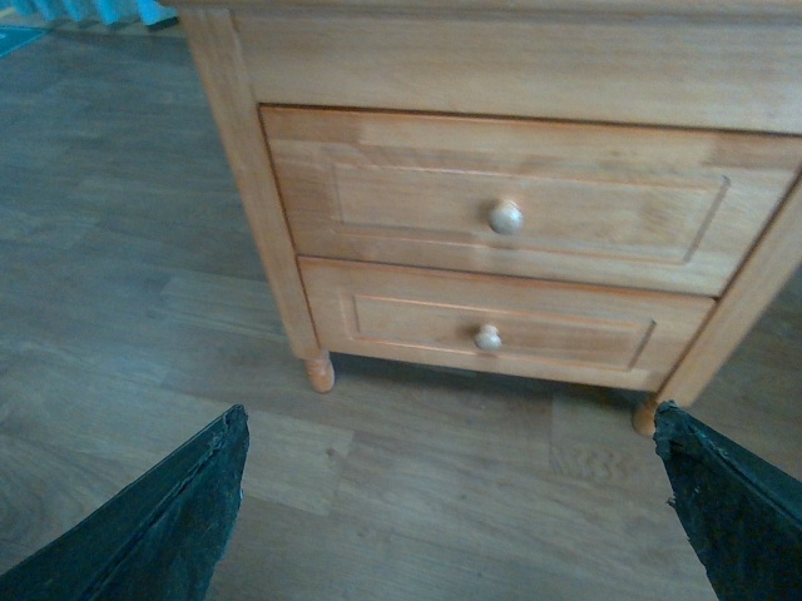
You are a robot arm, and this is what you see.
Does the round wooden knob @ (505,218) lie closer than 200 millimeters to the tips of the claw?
nope
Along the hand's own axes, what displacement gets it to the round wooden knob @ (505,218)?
69 millimeters right / 60 millimeters down / 281 millimeters forward
